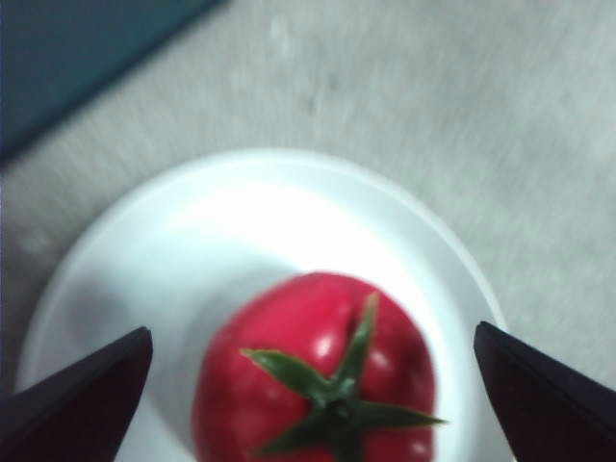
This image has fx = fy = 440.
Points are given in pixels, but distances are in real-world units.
how far away is the point at <149, 380> from the point at <372, 16>
=> About 25.1 centimetres
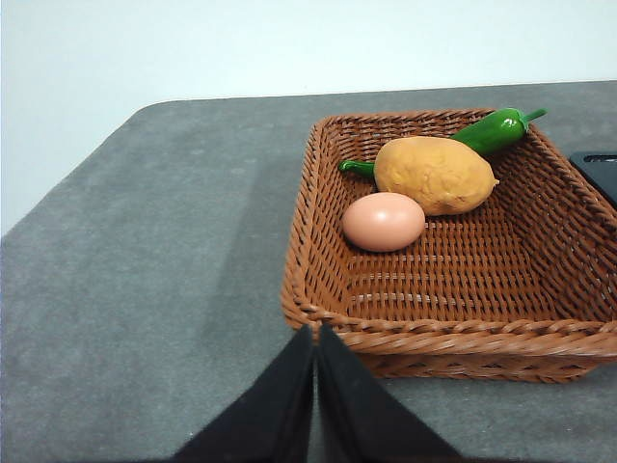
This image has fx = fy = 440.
how far away is the point at <213, 281> from the point at <188, 121>
=> About 38.2 centimetres
